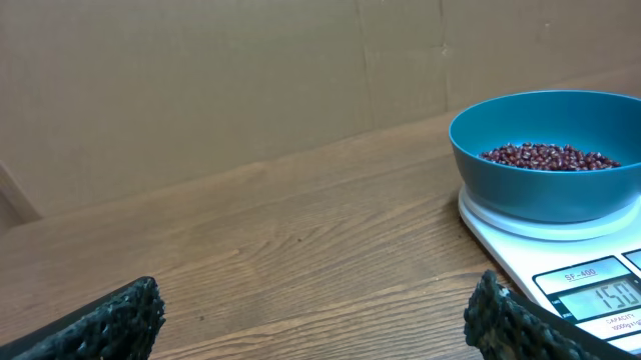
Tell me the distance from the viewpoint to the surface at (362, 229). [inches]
14.8
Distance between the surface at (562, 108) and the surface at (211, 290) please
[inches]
16.4
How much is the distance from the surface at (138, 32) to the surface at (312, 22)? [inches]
10.7
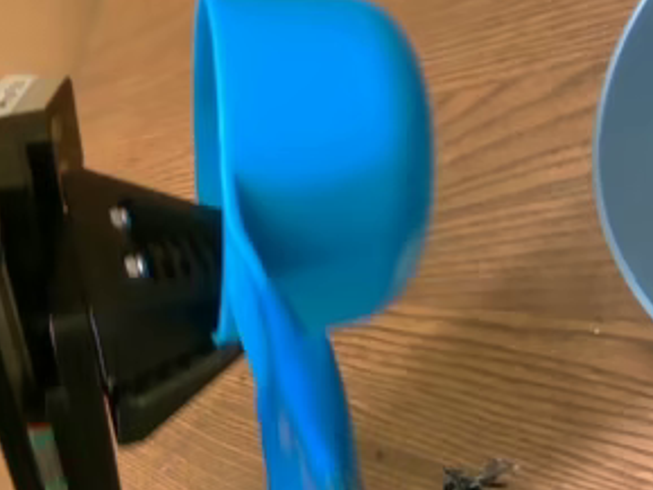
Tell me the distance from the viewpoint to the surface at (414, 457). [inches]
14.3
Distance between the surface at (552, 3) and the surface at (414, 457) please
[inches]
9.1
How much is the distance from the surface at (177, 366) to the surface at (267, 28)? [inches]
3.3
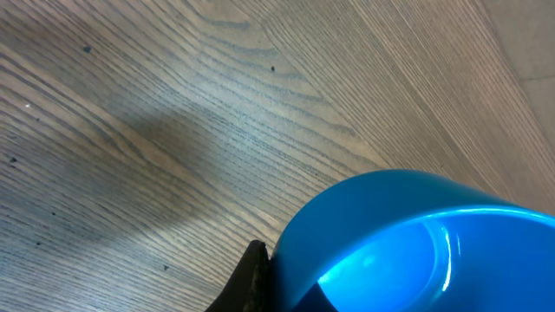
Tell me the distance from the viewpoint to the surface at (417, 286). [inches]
4.7
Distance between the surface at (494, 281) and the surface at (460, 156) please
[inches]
12.5
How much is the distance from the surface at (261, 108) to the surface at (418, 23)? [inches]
8.4
